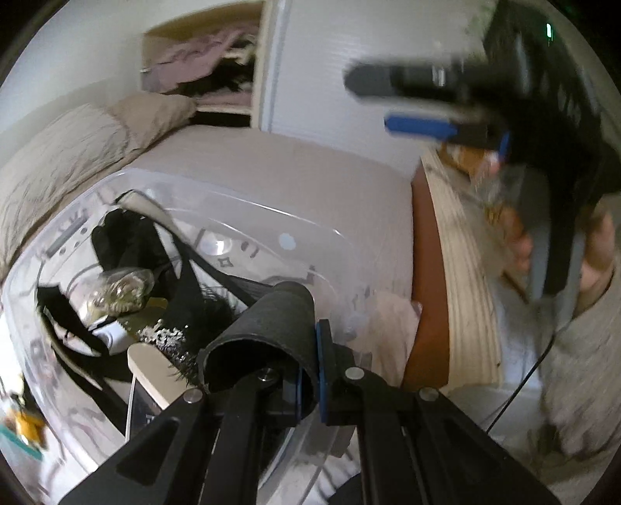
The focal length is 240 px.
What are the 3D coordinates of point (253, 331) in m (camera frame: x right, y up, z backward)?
(-0.020, -0.023, -0.083)

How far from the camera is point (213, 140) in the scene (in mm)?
766

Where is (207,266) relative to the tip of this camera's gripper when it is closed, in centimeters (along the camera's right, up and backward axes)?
(-8.5, 3.5, -6.0)

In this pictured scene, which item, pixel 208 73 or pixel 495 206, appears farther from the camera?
pixel 208 73

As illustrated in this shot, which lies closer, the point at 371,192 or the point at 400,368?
the point at 400,368

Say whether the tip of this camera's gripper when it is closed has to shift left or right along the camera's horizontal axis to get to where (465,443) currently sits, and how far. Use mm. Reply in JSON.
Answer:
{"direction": "right", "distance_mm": 47}

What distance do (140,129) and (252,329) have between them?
1.02m

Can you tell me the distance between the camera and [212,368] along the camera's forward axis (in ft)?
0.30

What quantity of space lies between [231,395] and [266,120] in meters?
0.98

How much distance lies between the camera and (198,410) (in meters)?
0.06

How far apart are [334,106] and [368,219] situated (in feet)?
1.60

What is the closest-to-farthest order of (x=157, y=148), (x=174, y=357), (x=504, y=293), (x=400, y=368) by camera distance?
(x=174, y=357), (x=504, y=293), (x=400, y=368), (x=157, y=148)

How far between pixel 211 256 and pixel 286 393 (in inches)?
15.71

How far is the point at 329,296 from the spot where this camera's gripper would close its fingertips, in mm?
263

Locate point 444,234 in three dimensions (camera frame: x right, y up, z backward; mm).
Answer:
(219, 51, -338)

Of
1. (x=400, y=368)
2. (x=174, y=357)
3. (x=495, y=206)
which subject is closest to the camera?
(x=174, y=357)

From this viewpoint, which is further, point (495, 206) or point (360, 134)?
point (360, 134)

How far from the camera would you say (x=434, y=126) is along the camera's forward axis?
0.14m

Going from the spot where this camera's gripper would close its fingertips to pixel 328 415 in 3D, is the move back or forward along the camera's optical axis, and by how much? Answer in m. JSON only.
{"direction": "back", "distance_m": 0.066}

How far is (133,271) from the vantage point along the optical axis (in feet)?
0.73

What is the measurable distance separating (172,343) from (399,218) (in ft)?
1.80

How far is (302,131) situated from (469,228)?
0.73 metres

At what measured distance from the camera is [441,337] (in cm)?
24.5

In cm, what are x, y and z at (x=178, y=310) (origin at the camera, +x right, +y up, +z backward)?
(-12.4, -4.1, -20.1)

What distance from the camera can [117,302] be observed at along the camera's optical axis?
7.60 inches

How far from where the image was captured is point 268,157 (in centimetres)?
70.1

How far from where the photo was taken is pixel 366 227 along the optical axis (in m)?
0.52
